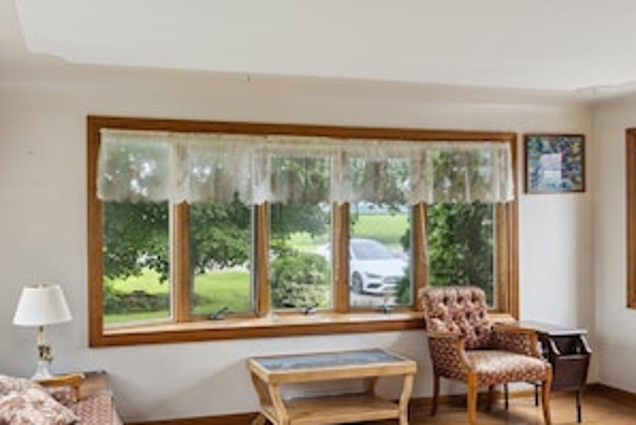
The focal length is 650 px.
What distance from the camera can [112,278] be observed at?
4.27 meters

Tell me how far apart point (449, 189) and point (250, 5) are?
2730 mm

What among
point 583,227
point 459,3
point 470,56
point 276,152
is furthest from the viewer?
point 583,227

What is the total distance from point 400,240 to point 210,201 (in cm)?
155

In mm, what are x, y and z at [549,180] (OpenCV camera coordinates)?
(1826, -242, 5475)

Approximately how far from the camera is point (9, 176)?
4044mm

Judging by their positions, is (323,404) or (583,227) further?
(583,227)

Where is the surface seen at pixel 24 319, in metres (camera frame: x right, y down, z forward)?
(-1.68, 0.61, 3.51)

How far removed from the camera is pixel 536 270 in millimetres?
5424

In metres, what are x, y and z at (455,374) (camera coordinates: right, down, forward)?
(0.92, 1.12, 4.52)

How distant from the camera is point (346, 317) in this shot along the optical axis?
4842 mm

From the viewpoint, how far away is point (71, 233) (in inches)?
163

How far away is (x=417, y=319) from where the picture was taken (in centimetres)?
496

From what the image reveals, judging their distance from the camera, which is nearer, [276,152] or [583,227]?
[276,152]

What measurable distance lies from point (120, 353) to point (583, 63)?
11.3 feet

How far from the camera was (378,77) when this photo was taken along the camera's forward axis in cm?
440

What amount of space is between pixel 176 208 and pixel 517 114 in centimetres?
284

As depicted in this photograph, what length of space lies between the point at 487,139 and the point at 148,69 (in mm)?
2725

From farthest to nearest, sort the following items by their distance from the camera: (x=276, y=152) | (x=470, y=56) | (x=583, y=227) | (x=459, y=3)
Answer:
(x=583, y=227)
(x=276, y=152)
(x=470, y=56)
(x=459, y=3)

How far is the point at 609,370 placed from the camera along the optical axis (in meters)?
5.47

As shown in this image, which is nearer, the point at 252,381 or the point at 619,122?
the point at 252,381

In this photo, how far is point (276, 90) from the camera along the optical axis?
464cm

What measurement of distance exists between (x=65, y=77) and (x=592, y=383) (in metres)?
4.73
